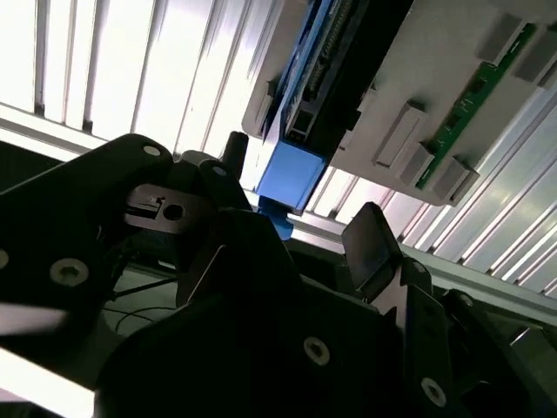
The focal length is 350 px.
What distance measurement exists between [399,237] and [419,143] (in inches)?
4.31

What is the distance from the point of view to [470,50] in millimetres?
250

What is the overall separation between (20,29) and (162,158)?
0.838 feet

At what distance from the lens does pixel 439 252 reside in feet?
1.210

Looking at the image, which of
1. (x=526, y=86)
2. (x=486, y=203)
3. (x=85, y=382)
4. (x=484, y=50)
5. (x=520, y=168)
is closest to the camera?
(x=85, y=382)

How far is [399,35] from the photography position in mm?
246

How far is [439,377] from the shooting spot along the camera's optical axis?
7.2 centimetres

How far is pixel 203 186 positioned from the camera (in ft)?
0.339

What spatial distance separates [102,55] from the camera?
0.879 feet

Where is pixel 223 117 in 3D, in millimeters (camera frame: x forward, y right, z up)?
(294, -47, 77)

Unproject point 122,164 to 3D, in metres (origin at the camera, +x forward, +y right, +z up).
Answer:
(0.091, -0.041, 0.011)

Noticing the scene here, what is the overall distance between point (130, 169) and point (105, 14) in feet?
0.749

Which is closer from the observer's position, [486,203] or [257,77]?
[257,77]

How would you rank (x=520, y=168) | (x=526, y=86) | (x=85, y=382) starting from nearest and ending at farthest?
(x=85, y=382) < (x=526, y=86) < (x=520, y=168)

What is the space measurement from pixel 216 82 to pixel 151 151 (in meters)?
0.197

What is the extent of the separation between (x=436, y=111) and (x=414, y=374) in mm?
256

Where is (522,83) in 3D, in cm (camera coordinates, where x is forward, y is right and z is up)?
(26.9, 19.3, 9.8)

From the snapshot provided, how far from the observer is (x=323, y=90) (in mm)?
132

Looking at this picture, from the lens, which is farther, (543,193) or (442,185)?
(543,193)

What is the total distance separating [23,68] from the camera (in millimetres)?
273

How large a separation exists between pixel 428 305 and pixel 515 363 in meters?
0.030

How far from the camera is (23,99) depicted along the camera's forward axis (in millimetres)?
286

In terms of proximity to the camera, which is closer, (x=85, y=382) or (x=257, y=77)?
(x=85, y=382)
